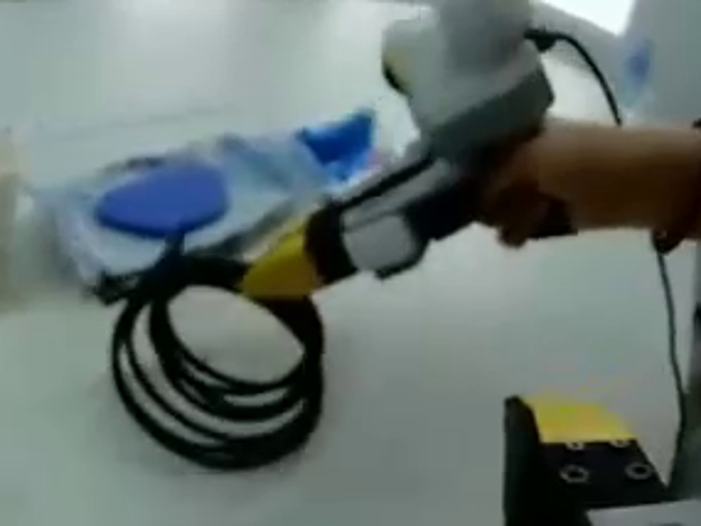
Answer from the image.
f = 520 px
Which sits further from the lens, the spot at (136, 104) or the spot at (163, 165)?
Answer:
the spot at (136, 104)
Guess how far the spot at (234, 411) is from the lens. (in centimetres)
Answer:
24.8 cm
Camera-wise, the spot at (623, 320) or the spot at (23, 514), which is closer?
Answer:
the spot at (23, 514)
In this picture, how far from the camera is the spot at (170, 165) (centimetres)?
Answer:
40.7 cm
What distance separates the spot at (23, 514) from the spot at (136, 104) (centimetres)?
Answer:
45.3 cm
Please report the distance between the lens and the spot at (212, 377). (in centimetres)
Answer:
25.0 cm
Compute the norm of the vector from the spot at (234, 411) to the spot at (212, 377). (in centimetres)
Answer:
2.1 cm
What's the length of the vector from the spot at (163, 165) to the spot at (623, 320) (centimetres)?
Answer:
44.5 cm
